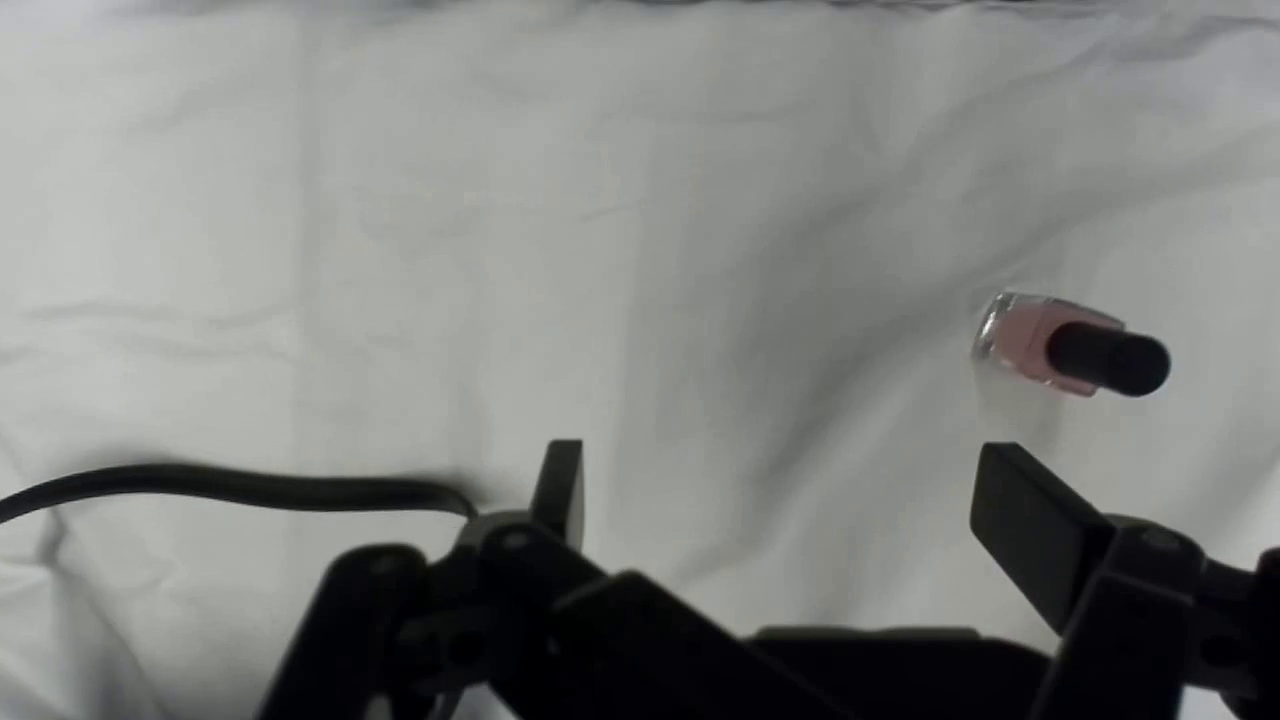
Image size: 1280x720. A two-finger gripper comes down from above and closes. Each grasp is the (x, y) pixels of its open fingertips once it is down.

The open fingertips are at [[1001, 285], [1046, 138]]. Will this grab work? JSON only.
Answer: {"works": false, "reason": "misses"}

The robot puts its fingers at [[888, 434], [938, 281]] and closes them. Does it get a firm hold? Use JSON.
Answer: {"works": false, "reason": "misses"}

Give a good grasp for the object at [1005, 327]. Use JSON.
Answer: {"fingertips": [[1057, 421], [1103, 281]]}

